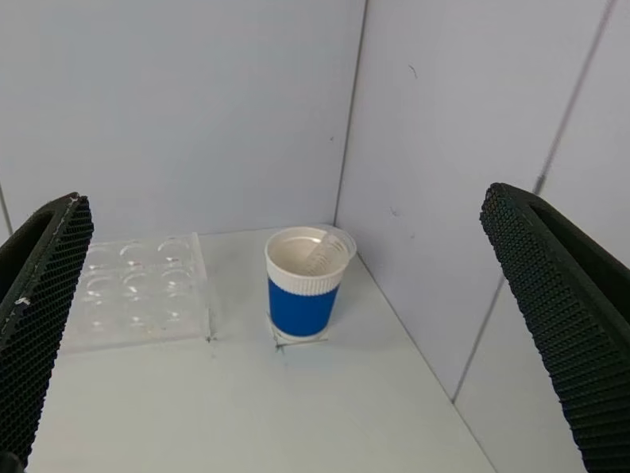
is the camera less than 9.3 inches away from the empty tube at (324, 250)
no
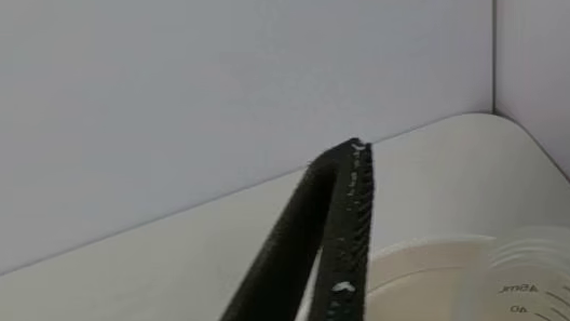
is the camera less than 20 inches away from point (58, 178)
yes
